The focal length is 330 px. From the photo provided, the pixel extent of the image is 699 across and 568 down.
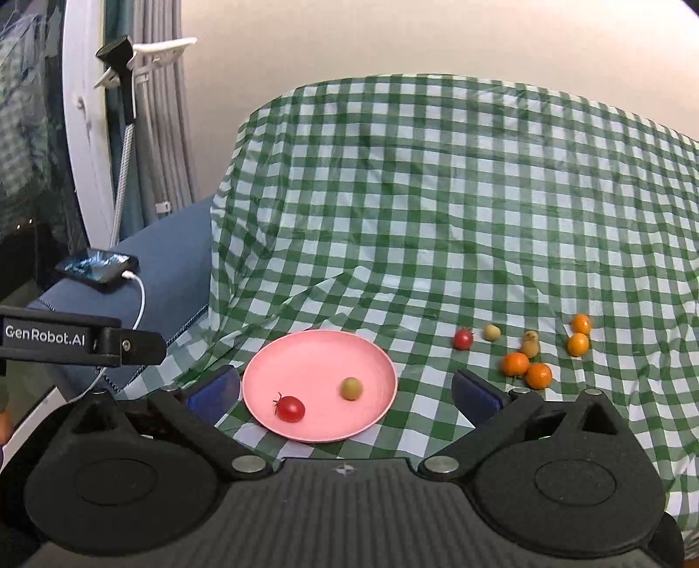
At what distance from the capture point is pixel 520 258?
58.8 centimetres

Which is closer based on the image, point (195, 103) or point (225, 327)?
point (225, 327)

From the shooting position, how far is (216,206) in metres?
0.610

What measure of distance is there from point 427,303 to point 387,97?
0.491 m

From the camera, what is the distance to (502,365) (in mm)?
430

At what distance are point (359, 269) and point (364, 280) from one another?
0.103ft

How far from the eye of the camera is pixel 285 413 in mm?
366

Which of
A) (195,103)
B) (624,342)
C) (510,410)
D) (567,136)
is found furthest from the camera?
(195,103)

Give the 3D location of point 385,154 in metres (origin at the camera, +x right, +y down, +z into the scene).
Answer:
(0.088, -0.312, 0.688)

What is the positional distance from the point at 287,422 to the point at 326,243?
0.424 meters

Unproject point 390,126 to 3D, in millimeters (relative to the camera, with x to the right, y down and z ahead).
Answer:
(101, -380, 678)

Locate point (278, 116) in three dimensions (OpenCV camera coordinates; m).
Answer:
(-0.171, -0.440, 0.724)

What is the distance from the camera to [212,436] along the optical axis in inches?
2.60

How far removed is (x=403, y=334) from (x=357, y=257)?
22.6cm

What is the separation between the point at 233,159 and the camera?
698mm

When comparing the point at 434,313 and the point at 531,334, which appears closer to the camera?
the point at 531,334

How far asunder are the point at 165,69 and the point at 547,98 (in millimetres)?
1154

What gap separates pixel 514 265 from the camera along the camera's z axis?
0.583 metres

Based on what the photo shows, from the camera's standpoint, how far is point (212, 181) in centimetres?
109.3

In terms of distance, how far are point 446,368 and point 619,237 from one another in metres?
0.503

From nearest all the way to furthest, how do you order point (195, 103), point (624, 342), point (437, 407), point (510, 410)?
1. point (510, 410)
2. point (437, 407)
3. point (624, 342)
4. point (195, 103)

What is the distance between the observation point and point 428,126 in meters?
0.660

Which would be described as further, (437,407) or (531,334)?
(531,334)
